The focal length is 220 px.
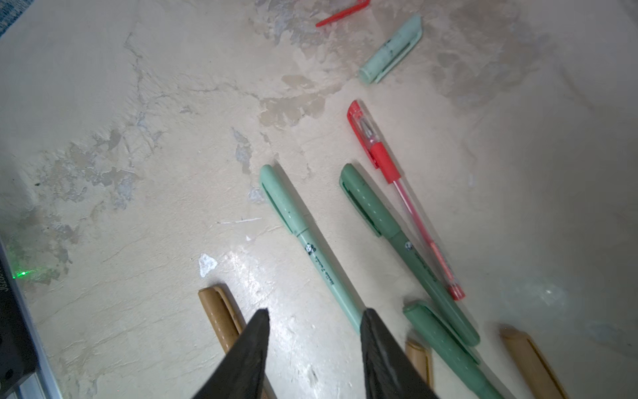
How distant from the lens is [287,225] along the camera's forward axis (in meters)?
0.176

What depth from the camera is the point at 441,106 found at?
0.170 m

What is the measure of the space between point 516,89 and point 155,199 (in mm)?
304

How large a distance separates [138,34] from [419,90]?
281mm

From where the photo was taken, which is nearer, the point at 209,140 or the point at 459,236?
the point at 459,236

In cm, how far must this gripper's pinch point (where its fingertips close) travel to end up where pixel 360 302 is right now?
8.1

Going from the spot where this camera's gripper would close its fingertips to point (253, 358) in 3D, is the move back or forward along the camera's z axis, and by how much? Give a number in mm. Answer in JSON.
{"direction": "back", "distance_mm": 24}

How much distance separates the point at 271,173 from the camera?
176 millimetres

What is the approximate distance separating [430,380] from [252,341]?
138 millimetres

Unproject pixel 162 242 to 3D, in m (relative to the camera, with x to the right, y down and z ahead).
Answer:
(-0.135, 0.038, 0.199)

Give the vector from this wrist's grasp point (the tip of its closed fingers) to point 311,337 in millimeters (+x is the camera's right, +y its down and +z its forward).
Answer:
(-2, 48, 74)

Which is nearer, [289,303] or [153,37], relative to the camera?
[289,303]

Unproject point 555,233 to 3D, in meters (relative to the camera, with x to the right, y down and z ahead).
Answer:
(0.158, 0.023, 0.148)

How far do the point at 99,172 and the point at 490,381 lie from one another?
1.181ft

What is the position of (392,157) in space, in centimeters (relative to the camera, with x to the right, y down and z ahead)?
(5.9, -2.8, 17.2)

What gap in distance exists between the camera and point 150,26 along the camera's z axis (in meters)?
0.230

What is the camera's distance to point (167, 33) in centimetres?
22.5

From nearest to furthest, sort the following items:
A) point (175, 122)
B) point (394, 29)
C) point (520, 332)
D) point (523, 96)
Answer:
point (520, 332), point (523, 96), point (394, 29), point (175, 122)

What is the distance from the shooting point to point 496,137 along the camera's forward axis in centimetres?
16.1

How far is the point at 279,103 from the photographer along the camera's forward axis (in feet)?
0.636

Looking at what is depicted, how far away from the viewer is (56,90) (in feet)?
0.798

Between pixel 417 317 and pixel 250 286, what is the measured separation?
0.124 meters

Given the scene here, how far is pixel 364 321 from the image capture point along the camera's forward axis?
0.092 m

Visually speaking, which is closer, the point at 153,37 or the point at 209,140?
the point at 209,140

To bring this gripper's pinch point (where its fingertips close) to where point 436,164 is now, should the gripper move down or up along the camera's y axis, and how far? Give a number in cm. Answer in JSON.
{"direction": "up", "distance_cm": 7.2}

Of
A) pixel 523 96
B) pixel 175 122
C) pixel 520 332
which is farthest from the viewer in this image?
pixel 175 122

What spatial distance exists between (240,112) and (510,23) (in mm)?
220
